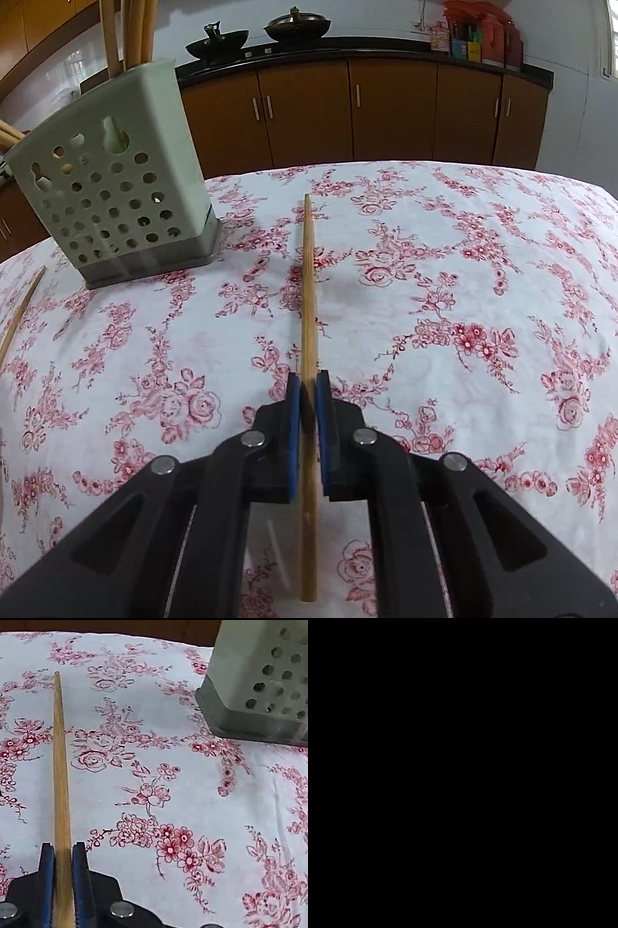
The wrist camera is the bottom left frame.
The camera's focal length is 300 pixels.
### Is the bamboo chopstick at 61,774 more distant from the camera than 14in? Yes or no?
No.

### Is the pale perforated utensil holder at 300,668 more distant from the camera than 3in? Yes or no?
Yes.

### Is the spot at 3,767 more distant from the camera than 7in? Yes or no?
No.

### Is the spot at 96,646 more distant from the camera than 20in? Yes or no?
No.

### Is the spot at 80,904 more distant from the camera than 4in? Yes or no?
No.

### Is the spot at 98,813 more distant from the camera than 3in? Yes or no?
Yes.

